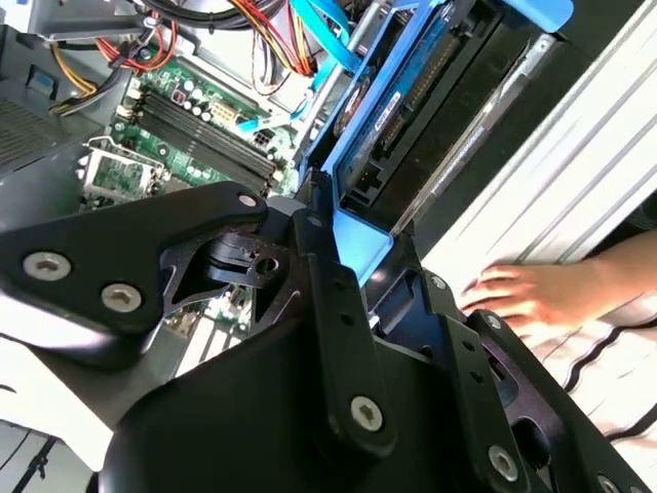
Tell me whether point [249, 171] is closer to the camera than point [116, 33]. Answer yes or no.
No.
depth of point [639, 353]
It's about 50.8 cm away.
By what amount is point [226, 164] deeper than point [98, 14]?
By about 12.9 cm.
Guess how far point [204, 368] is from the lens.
Approximately 6.6 cm.
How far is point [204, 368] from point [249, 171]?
It comes to 34.5 cm.
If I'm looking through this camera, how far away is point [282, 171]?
I'd estimate 39.2 cm.
